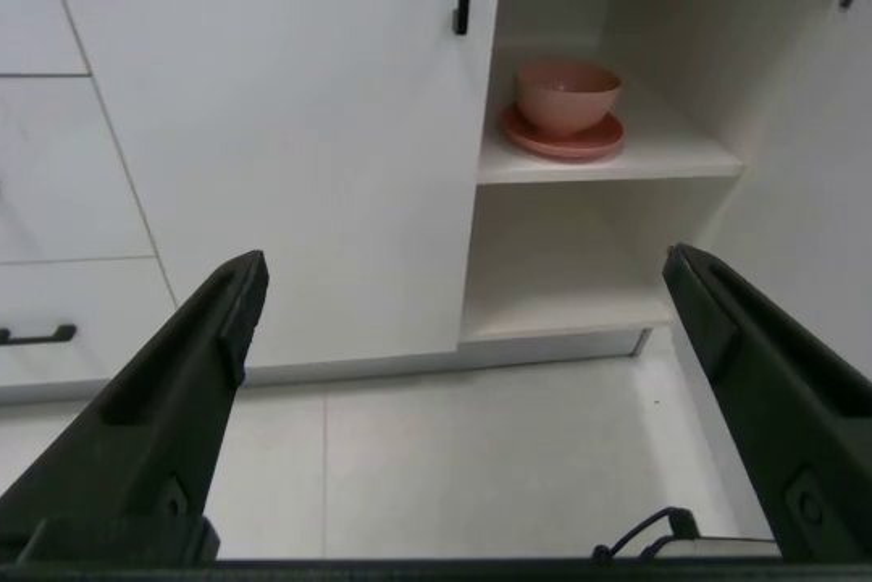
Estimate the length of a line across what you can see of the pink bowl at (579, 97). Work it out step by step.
Real size ≈ 12.6 cm
Edge pixels: (517, 97), (617, 97)
Size in the image = 617 - 517 = 100 px
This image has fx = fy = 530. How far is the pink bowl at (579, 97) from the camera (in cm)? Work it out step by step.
Distance = focal length * real size / size in the image = 530 * 12.6 / 100 = 66.8 cm
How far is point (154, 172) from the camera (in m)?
0.569
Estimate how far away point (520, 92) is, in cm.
69.7
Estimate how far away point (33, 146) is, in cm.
53.8
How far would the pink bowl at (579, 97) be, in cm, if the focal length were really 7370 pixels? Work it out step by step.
Distance = focal length * real size / size in the image = 7370 * 12.6 / 100 = 928.6 cm
